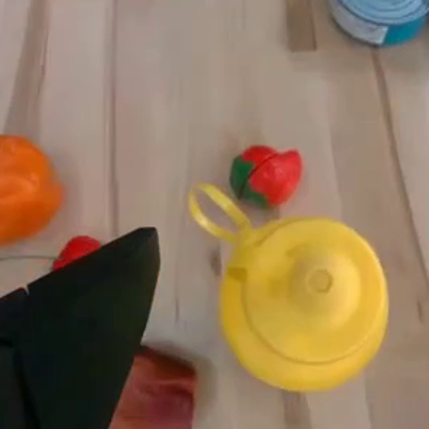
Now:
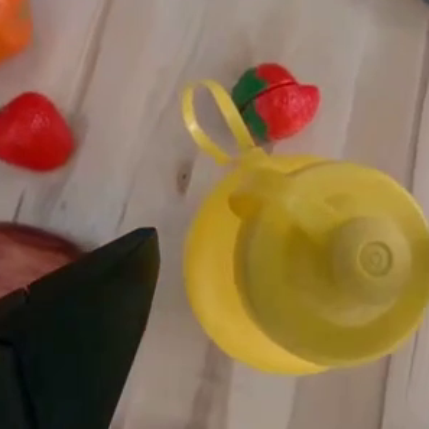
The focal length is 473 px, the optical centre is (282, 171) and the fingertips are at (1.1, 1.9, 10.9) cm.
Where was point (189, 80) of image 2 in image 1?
[192, 184]
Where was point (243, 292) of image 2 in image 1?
[256, 334]
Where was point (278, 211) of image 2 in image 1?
[257, 272]
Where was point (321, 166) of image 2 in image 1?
[278, 230]
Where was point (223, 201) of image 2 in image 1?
[228, 275]
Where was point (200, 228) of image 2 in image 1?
[224, 300]
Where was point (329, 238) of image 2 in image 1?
[289, 278]
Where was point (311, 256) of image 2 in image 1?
[285, 294]
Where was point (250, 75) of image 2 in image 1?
[238, 163]
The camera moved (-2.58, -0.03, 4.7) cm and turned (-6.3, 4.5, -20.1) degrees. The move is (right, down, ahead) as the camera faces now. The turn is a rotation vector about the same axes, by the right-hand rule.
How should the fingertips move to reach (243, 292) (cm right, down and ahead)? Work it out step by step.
Match in image 1: (256, 334)
Lens distortion: small
Corrected for the turn = (256, 334) rotated by (6.3, -4.5, 20.1) degrees = (176, 256)
Disparity in x = 176 - 243 = -67 px
Pixels from centre = 176 - 282 = -106 px
Depth = (focal length * move right - pixels from centre * move ahead) / disparity = (473 * (-2.58) - (-106) * 4.7) / (-67) = (-1220.34 - (-498.2)) / (-67) = -722.14 / (-67) = 10.8 cm
Right of the camera = (x - centre x) * depth / focal length = (243 - 282) * 10.8 / 473 = -0.9 cm
Down from the camera = (y - centre y) * depth / focal length = (292 - 171) * 10.8 / 473 = 2.8 cm
From the fingertips = (right, down, depth) - fingertips = (-0.9, 2.8, 10.8) - (1.1, 1.9, 10.9) = (-2.0, 0.9, -0.1) cm
Between the fingers? yes
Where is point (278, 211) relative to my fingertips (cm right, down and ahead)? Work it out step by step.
Match in image 1: (257, 272)
Lens distortion: small
Corrected for the turn = (257, 272) rotated by (6.3, -4.5, 20.1) degrees = (197, 199)
Disparity in x = 197 - 278 = -81 px
Pixels from centre = 197 - 282 = -85 px
Depth = (focal length * move right - pixels from centre * move ahead) / disparity = (473 * (-2.58) - (-85) * 4.7) / (-81) = (-1220.34 - (-399.5)) / (-81) = -820.84 / (-81) = 10.1 cm
Right of the camera = (x - centre x) * depth / focal length = (278 - 282) * 10.1 / 473 = -0.1 cm
Down from the camera = (y - centre y) * depth / focal length = (211 - 171) * 10.1 / 473 = 0.9 cm
From the fingertips = (right, down, depth) - fingertips = (-0.1, 0.9, 10.1) - (1.1, 1.9, 10.9) = (-1.2, -1.0, -0.8) cm
Between the fingers? maybe
